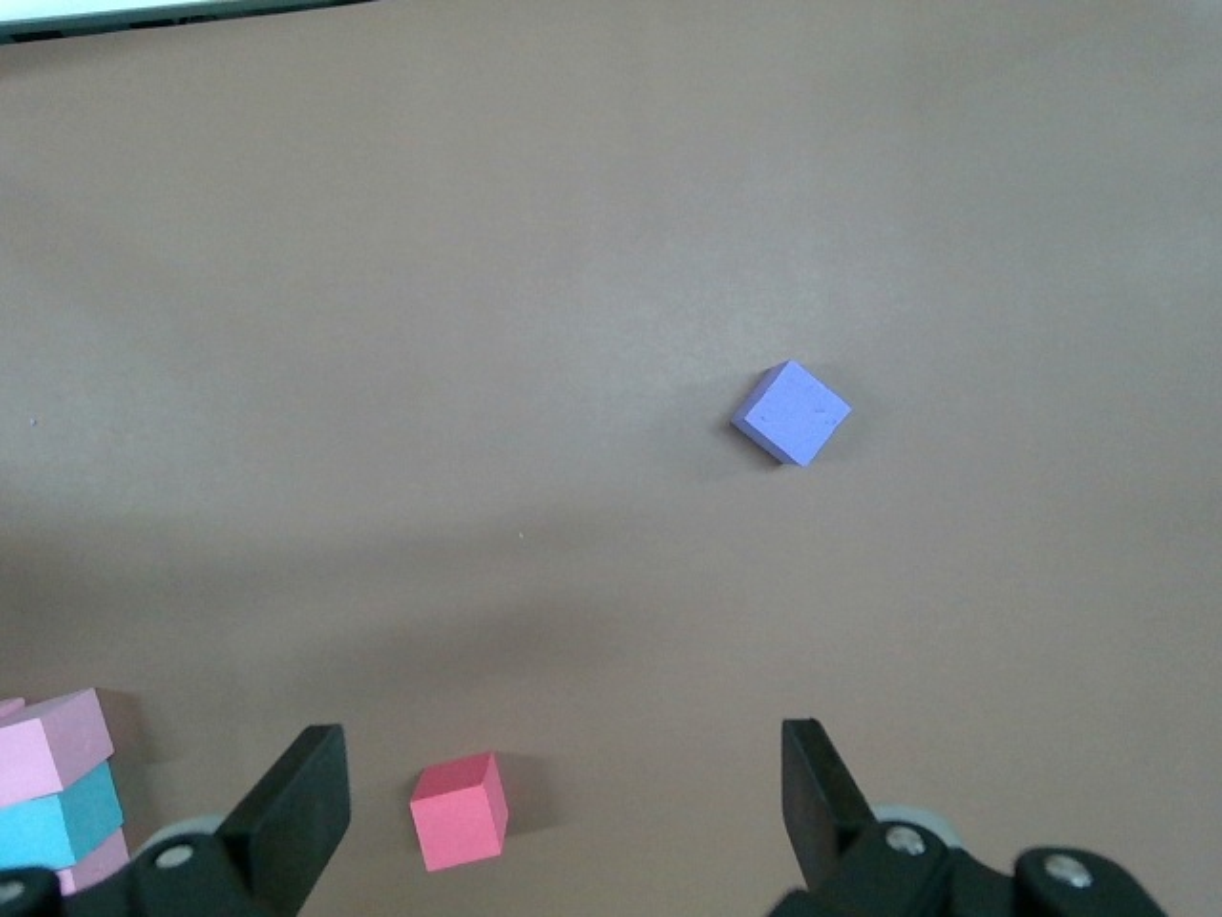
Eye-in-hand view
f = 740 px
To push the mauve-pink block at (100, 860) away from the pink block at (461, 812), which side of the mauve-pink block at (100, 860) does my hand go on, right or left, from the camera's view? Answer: right
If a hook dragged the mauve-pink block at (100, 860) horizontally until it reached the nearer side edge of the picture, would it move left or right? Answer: left
